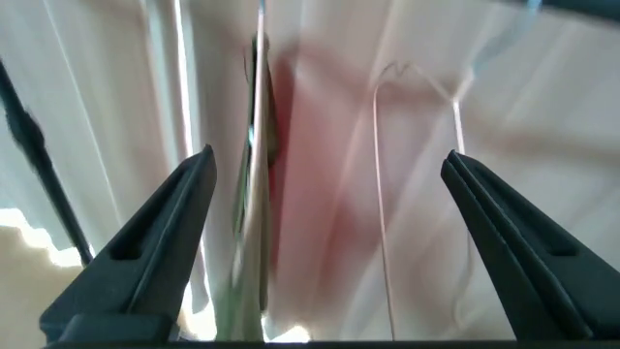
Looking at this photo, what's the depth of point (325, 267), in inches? approximately 28.8 in
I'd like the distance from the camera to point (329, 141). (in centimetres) approximately 48.6 cm
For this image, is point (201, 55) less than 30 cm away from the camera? no
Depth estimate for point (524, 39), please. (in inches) approximately 13.6 in
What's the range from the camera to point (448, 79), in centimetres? approximately 39.3 cm
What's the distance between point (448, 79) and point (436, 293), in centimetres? approximately 50.5 cm
